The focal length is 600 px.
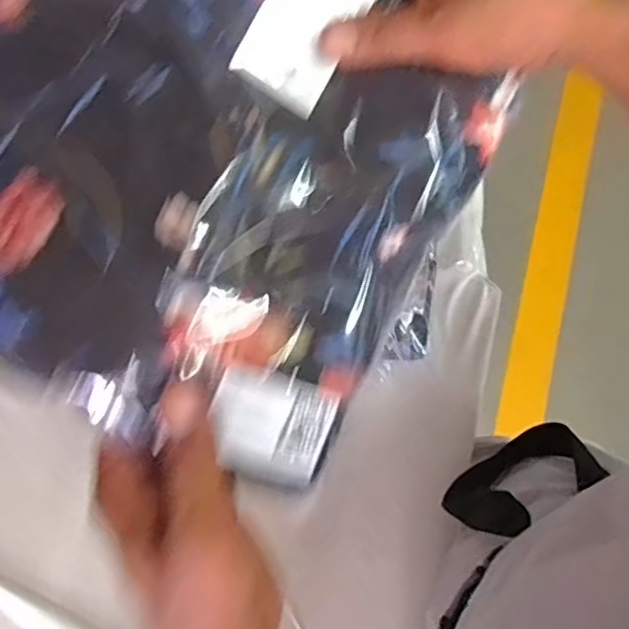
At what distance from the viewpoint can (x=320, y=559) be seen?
54.5cm

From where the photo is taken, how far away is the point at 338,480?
0.559 meters

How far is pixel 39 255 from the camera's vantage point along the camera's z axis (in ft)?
0.772

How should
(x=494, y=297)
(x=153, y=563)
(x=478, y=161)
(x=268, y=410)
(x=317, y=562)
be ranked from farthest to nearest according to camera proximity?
(x=494, y=297), (x=317, y=562), (x=478, y=161), (x=268, y=410), (x=153, y=563)

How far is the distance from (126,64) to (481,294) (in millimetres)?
444

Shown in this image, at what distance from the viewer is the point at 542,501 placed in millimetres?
481

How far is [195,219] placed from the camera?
240 mm

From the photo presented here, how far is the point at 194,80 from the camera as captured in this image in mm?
254

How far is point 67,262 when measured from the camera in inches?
9.33

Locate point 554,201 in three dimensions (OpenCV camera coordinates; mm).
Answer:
(554, -263, 1391)

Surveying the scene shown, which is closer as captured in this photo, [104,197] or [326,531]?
[104,197]

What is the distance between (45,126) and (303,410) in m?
0.164

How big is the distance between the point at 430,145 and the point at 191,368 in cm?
15.2

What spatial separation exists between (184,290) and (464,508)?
0.334m

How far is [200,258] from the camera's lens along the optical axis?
9.45 inches

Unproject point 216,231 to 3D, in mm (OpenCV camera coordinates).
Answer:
(-41, -35, 244)

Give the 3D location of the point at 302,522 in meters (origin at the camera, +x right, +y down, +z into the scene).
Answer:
(-0.011, 0.182, 0.545)

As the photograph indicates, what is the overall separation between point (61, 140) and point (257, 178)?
8.3 centimetres

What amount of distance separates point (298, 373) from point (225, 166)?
94 mm

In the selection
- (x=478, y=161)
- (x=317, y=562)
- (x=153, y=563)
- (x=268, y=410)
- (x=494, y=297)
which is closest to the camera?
(x=153, y=563)

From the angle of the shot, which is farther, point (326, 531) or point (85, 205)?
point (326, 531)

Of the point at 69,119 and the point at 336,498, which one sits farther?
the point at 336,498

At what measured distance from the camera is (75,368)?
0.786ft
